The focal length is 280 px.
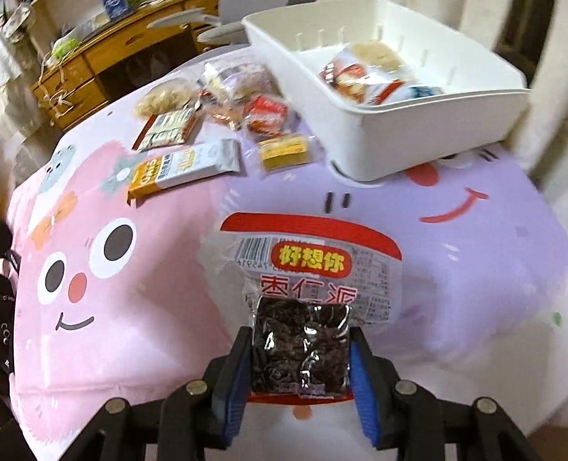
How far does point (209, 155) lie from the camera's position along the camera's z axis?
262mm

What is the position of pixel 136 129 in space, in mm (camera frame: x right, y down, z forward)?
(-220, -155, 357)

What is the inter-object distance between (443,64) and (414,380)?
1.306 ft

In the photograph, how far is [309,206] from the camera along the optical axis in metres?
0.23

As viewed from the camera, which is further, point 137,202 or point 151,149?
point 151,149

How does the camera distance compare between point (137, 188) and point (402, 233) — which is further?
point (137, 188)

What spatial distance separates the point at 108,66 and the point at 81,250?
119.8 cm

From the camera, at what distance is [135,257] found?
239 millimetres

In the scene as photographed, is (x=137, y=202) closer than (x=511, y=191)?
No

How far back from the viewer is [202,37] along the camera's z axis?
474mm

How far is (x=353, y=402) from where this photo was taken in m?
0.15

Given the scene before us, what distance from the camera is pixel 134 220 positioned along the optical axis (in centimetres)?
26.2

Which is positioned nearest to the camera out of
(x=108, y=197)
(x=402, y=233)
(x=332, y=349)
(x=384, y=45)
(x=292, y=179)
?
(x=332, y=349)

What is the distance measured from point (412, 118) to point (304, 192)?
11.2 cm

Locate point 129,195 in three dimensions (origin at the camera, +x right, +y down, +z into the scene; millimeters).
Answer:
(-162, -40, 260)

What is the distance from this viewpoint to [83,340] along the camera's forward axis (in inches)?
8.05

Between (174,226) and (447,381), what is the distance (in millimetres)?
260

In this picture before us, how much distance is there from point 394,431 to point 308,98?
0.805ft

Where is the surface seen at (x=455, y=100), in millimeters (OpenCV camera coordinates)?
(126, -103, 166)

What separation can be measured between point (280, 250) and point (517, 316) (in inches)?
7.97

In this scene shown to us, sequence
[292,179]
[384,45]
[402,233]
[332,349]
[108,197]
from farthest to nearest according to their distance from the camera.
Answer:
[384,45]
[108,197]
[292,179]
[402,233]
[332,349]

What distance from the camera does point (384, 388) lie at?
6.9 cm

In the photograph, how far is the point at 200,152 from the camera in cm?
26.7
